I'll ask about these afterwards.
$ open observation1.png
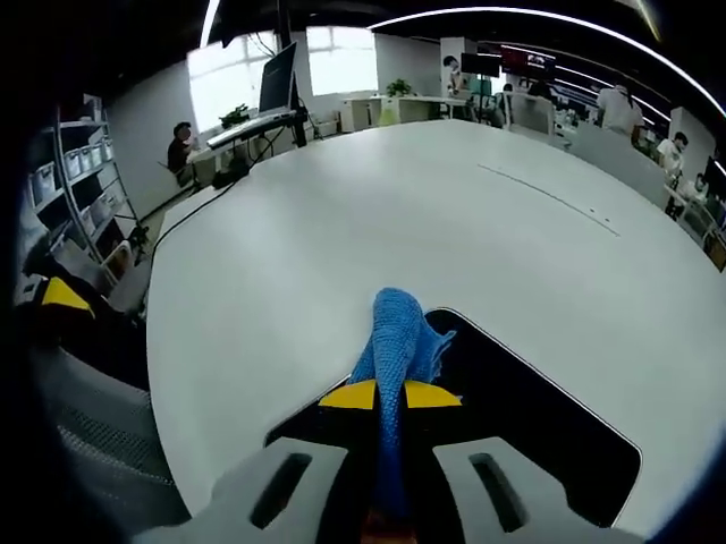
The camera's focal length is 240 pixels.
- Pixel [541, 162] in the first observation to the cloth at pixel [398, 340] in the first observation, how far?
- 61.7 cm
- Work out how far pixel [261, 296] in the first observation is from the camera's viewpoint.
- 18.9 cm
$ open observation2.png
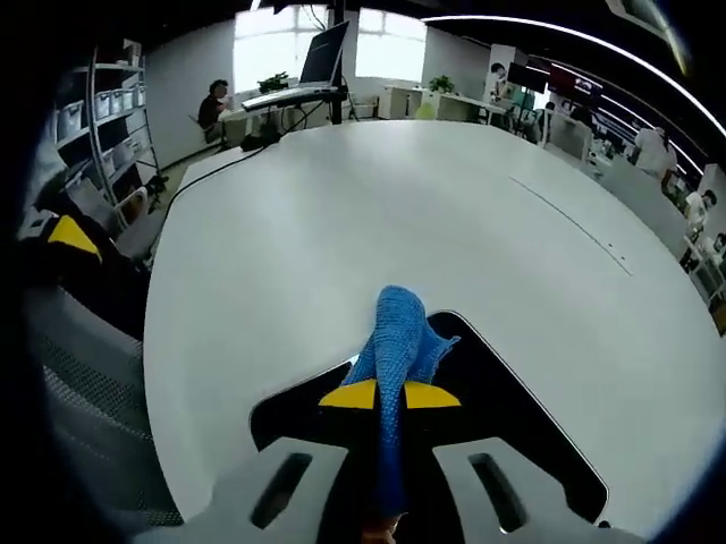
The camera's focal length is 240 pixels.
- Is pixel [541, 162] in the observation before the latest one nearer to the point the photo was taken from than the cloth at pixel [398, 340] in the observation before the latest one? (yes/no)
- no
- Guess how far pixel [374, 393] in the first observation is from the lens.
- 8.7 cm
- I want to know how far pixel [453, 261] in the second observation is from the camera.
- 20.6 cm
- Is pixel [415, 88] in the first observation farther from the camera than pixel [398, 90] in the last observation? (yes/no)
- yes
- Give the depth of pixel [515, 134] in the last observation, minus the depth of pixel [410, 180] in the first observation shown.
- 245.8 cm
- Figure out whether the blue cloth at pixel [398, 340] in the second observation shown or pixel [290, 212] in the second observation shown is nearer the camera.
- the blue cloth at pixel [398, 340] in the second observation shown
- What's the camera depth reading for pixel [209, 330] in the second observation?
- 14.4 cm
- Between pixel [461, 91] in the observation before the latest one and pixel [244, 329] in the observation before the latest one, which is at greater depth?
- pixel [461, 91] in the observation before the latest one
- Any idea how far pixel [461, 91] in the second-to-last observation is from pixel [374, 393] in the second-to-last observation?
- 448.3 cm
